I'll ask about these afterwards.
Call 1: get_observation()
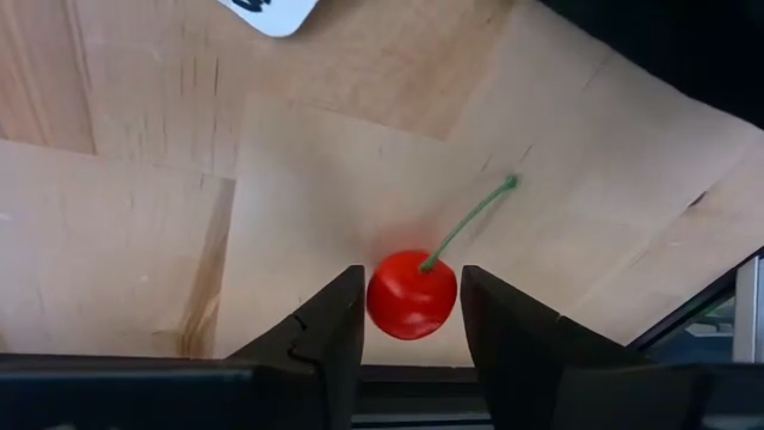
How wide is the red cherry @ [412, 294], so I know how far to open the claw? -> 23 mm
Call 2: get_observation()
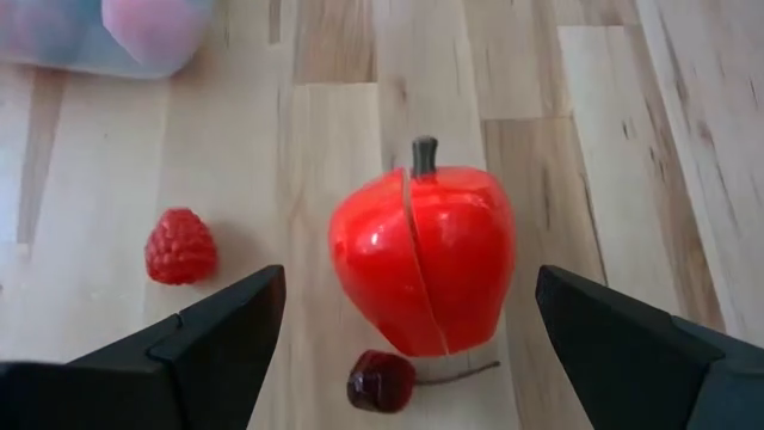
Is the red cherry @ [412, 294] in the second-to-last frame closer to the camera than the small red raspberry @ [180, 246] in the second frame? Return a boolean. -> true
